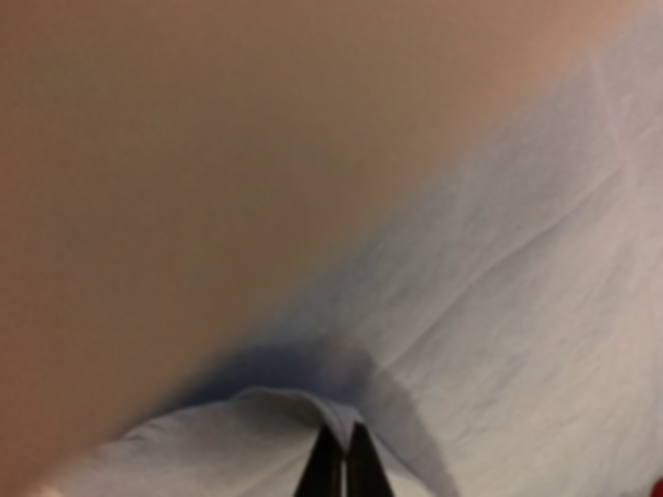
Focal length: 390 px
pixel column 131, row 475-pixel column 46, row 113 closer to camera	pixel column 46, row 113
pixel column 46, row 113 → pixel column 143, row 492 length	139 mm
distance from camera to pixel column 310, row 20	94 mm
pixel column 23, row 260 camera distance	90 mm
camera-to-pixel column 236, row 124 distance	96 mm
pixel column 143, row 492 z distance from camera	122 mm
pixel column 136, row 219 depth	96 mm
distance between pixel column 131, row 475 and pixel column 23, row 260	88 mm
